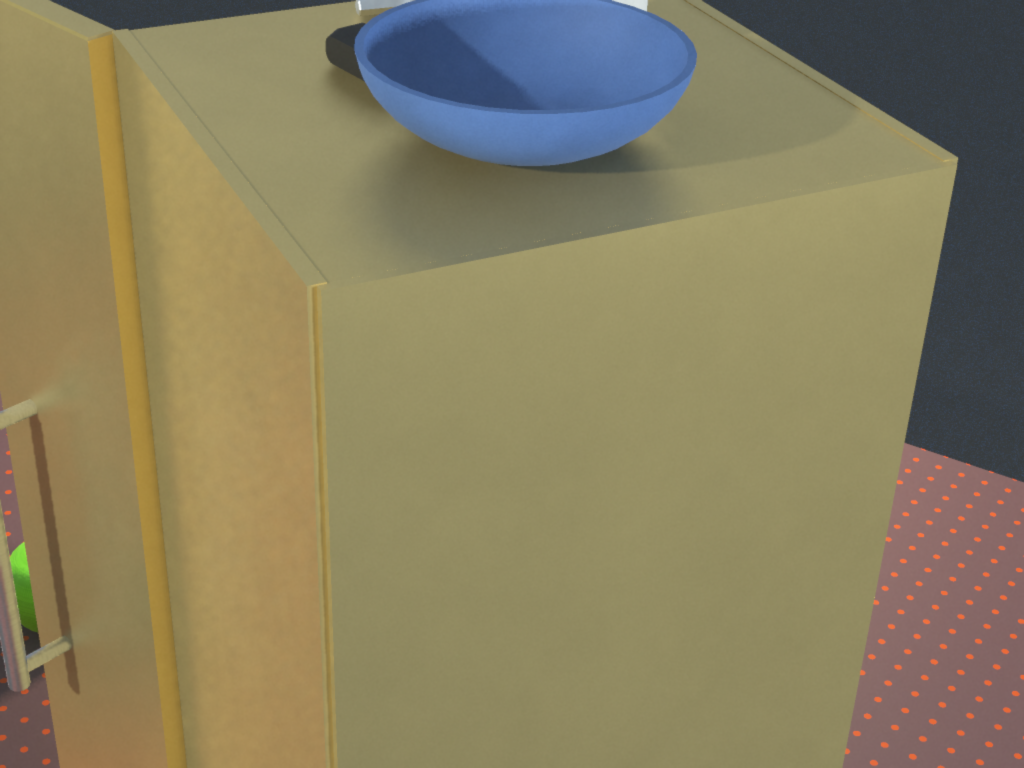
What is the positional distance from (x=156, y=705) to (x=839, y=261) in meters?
0.44

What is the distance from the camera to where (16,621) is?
83.0cm

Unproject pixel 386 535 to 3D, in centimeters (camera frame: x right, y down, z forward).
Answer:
(-4.0, 4.8, 53.0)

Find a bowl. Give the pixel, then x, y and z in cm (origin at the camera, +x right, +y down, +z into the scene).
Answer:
(525, 75), at (0.5, -11.1, 59.7)

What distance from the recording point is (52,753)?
1.08 metres

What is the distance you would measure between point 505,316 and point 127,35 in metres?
0.22

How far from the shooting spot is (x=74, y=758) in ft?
3.03

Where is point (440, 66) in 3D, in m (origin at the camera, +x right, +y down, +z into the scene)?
(-0.025, -0.113, 0.589)

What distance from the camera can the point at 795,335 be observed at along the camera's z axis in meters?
0.57

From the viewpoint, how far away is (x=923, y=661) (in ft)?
3.89

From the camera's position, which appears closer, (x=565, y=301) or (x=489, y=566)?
(x=565, y=301)

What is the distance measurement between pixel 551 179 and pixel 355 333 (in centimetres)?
9.5

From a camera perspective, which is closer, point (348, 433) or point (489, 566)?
point (348, 433)

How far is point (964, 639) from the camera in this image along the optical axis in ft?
3.96

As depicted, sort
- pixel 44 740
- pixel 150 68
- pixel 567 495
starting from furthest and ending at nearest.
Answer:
pixel 44 740 → pixel 150 68 → pixel 567 495

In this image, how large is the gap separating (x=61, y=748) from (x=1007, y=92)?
344.4 cm

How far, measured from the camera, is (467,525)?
544 millimetres

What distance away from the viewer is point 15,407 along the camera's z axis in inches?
30.80
